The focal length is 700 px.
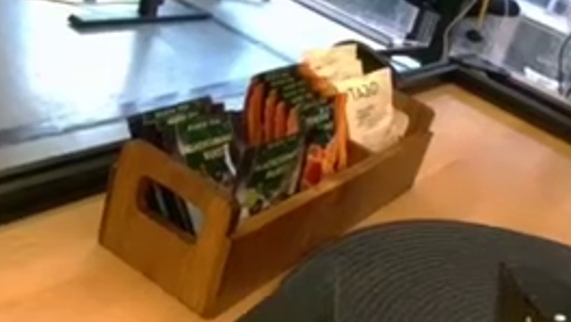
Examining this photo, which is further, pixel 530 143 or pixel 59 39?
pixel 59 39

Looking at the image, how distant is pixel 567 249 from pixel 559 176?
151mm

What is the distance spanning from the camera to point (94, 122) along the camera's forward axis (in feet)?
7.151

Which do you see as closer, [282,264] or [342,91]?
[282,264]

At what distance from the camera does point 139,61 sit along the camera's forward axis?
267.7cm

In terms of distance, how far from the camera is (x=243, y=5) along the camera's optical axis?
3.619 meters

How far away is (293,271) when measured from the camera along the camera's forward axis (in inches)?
16.00

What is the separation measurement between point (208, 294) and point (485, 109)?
1.644 ft

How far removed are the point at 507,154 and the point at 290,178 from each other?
0.350 meters

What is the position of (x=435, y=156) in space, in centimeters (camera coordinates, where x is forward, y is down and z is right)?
(60.6, -0.4, 13.3)

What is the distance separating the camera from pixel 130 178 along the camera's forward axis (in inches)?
13.82

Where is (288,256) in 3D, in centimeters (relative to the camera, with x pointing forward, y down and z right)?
(39.8, 5.4, 0.3)

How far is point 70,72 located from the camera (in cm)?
244.5

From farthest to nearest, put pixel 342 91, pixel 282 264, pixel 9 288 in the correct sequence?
pixel 342 91 > pixel 282 264 > pixel 9 288

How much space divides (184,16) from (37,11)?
2.147 ft

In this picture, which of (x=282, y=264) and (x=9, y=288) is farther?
(x=282, y=264)

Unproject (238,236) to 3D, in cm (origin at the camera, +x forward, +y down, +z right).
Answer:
(33.8, 3.6, -2.1)

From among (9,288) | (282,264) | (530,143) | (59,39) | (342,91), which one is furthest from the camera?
(59,39)

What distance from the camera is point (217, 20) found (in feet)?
10.873

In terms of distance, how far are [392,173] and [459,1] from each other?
175.6cm

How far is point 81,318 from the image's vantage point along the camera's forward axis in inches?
12.86

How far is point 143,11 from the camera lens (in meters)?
3.090

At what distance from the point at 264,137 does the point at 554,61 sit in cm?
315.5
